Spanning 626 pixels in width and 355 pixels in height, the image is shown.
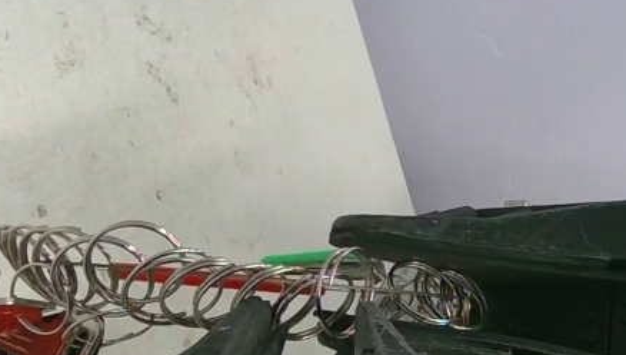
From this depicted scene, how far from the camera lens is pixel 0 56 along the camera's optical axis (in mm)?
275

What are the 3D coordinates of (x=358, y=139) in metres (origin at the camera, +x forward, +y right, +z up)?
(0.616, 0.045, 0.036)

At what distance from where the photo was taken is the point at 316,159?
1.733ft

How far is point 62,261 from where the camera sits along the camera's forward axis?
0.163 metres

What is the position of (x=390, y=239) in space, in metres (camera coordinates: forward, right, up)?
(0.167, 0.021, -0.017)

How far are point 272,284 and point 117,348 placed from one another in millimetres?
156

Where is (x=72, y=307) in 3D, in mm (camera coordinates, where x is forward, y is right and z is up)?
(163, -63, -34)

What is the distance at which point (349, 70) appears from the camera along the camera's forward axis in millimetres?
639

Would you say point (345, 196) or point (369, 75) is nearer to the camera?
point (345, 196)

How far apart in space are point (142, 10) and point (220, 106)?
0.078 m

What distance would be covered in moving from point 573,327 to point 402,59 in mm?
571

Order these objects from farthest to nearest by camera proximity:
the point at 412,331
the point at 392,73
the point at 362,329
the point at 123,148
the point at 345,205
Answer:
the point at 392,73, the point at 345,205, the point at 123,148, the point at 412,331, the point at 362,329

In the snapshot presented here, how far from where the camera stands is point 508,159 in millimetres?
712

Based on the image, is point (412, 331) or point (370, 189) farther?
point (370, 189)

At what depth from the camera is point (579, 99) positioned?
66.6 centimetres

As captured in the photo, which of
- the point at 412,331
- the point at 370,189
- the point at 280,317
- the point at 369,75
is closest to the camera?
the point at 280,317

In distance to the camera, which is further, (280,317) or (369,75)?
(369,75)

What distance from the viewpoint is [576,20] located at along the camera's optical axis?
0.648 metres

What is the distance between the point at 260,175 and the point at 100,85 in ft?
0.475

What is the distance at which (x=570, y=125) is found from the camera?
67.6cm

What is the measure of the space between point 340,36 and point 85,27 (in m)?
0.351

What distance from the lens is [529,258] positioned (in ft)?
0.542

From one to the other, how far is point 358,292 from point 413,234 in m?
0.022
